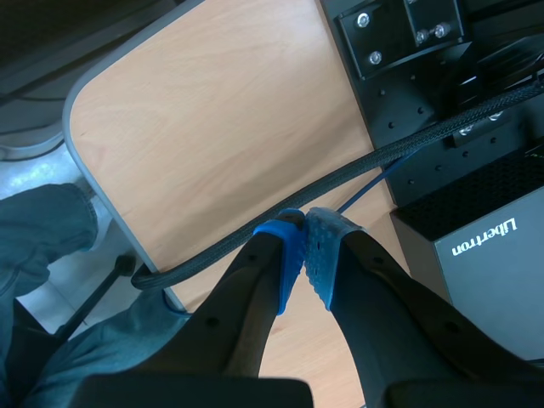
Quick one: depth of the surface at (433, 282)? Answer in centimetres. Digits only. 30.8
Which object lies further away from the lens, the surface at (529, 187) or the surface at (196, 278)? surface at (196, 278)
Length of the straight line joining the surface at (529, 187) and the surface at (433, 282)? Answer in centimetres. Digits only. 11.3
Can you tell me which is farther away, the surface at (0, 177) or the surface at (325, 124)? surface at (0, 177)
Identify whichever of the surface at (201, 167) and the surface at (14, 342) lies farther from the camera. surface at (14, 342)
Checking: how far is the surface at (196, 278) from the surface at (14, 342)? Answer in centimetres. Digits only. 58.2
